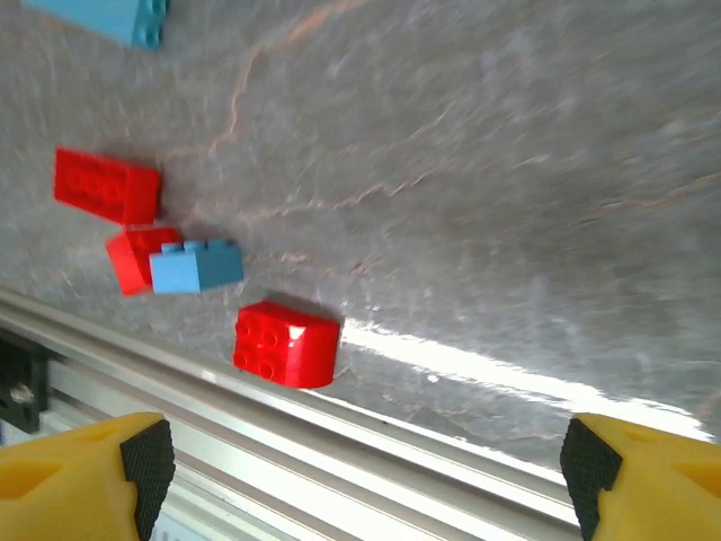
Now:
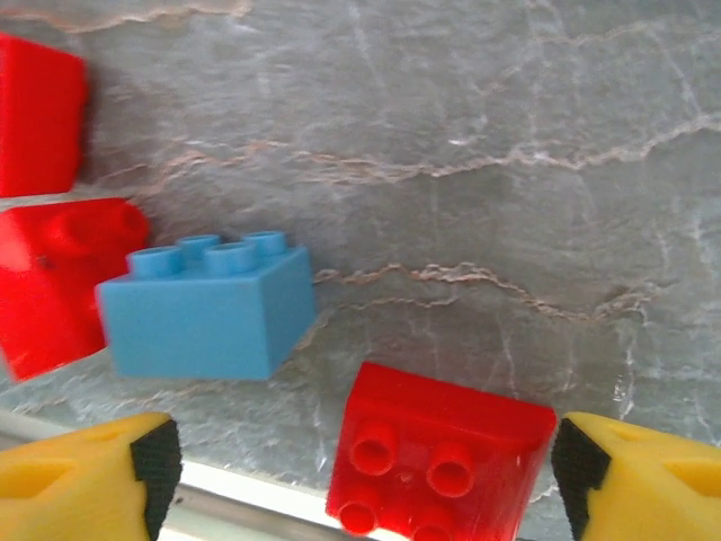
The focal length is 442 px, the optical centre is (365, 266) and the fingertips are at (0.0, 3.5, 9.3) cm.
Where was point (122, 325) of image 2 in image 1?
[155, 272]
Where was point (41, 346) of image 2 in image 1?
[132, 283]
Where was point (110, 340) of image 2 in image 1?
[152, 279]
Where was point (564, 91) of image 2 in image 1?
[326, 175]
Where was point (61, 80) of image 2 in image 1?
[149, 181]
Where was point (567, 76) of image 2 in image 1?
[326, 169]
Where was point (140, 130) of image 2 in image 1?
[179, 199]
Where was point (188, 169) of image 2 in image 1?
[196, 214]
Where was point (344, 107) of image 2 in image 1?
[248, 186]
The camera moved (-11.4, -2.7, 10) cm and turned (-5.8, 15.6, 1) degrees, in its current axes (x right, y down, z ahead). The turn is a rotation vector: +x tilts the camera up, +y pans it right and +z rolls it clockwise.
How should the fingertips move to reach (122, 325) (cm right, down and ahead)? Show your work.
Match in image 1: (155, 272)
Lens distortion: small
With the camera's turn undone = (155, 272) rotated by (5.8, -15.6, -1) degrees = (-21, 229)
Disparity in x = -21 - 122 = -143 px
Pixels from centre = -21 - 365 = -386 px
Depth = (focal length * move right - pixels from centre * move ahead) / disparity = (442 * (-11.4) - (-386) * 10) / (-143) = (-5038.8 - (-3860)) / (-143) = -1178.8 / (-143) = 8.2 cm
Right of the camera = (x - centre x) * depth / focal length = (122 - 365) * 8.2 / 442 = -4.5 cm
Down from the camera = (y - centre y) * depth / focal length = (325 - 266) * 8.2 / 442 = 1.1 cm
From the fingertips = (right, down, depth) - fingertips = (-4.5, 1.1, 8.2) - (0.0, 3.5, 9.3) = (-4.5, -2.4, -1.1) cm
Would the fingertips close on that exact spot? no
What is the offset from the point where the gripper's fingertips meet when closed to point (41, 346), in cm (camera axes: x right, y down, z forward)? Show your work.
Match in image 1: (132, 283)
Lens distortion: small
With the camera's turn undone = (132, 283) rotated by (5.8, -15.6, -1) degrees = (-53, 243)
Disparity in y = 243 - 346 = -103 px
Pixels from centre = 243 - 266 = -23 px
Depth = (focal length * move down - pixels from centre * move ahead) / disparity = (442 * (-2.7) - (-23) * 10) / (-103) = (-1193.4 - (-230)) / (-103) = -963.4 / (-103) = 9.4 cm
Right of the camera = (x - centre x) * depth / focal length = (41 - 365) * 9.4 / 442 = -6.9 cm
Down from the camera = (y - centre y) * depth / focal length = (346 - 266) * 9.4 / 442 = 1.7 cm
From the fingertips = (right, down, depth) - fingertips = (-6.9, 1.7, 9.4) - (0.0, 3.5, 9.3) = (-6.9, -1.8, 0.1) cm
Would the fingertips close on that exact spot? no
